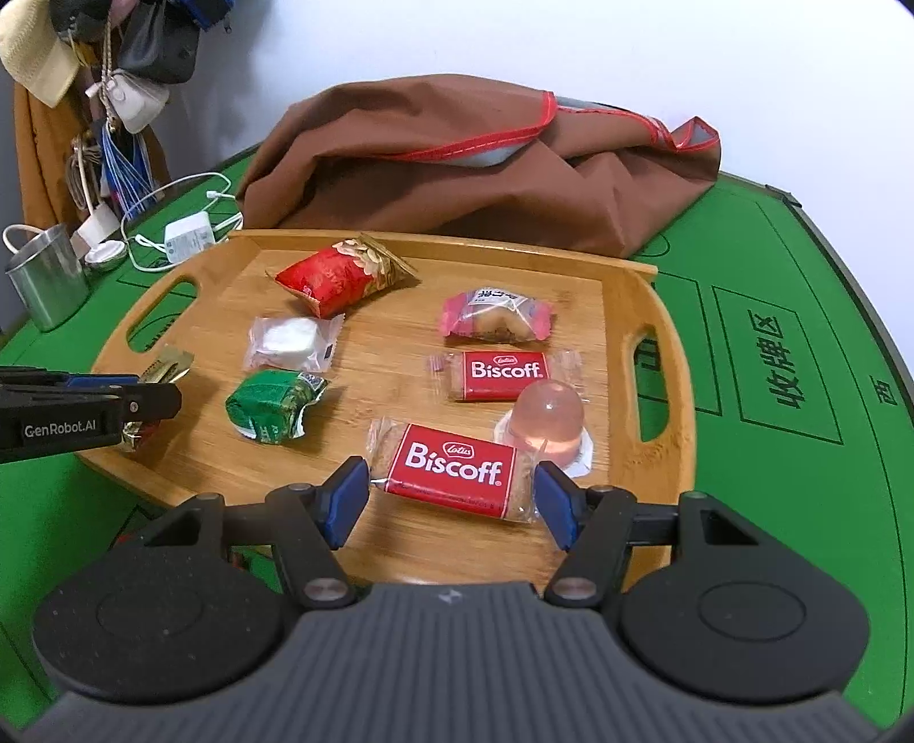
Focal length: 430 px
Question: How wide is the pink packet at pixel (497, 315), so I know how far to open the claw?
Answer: 3.2 cm.

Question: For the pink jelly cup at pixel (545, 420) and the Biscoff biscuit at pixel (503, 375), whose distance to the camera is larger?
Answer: The Biscoff biscuit.

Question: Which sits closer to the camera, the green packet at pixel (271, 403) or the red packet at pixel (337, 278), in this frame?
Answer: The green packet.

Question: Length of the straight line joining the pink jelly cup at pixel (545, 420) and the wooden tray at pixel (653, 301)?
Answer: 11.7 cm.

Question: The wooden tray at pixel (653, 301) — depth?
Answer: 23.7 cm.

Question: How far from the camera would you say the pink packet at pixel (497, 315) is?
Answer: 24.4 cm.

